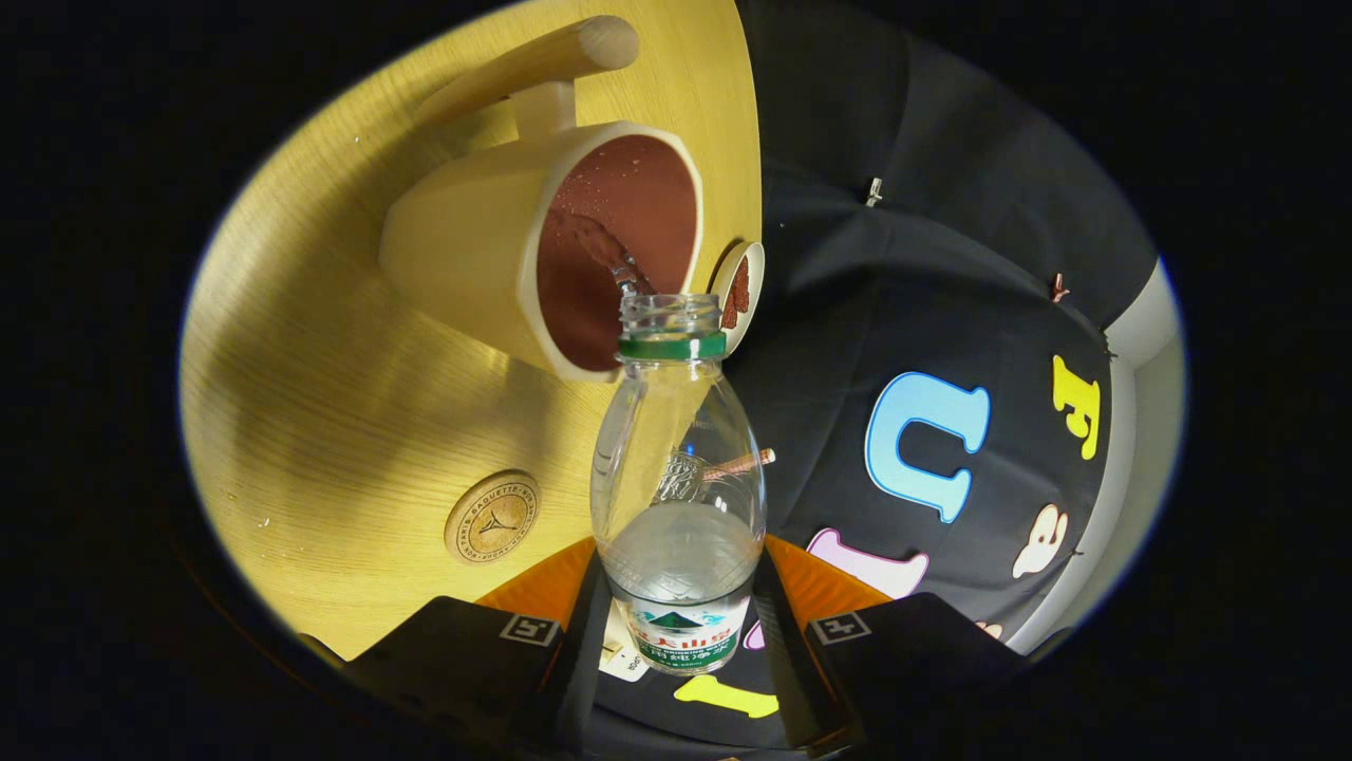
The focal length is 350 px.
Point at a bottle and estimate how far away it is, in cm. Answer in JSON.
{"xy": [678, 479], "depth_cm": 8.9}
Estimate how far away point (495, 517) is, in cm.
21.0
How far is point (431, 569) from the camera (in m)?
0.15
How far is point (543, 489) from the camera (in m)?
0.27
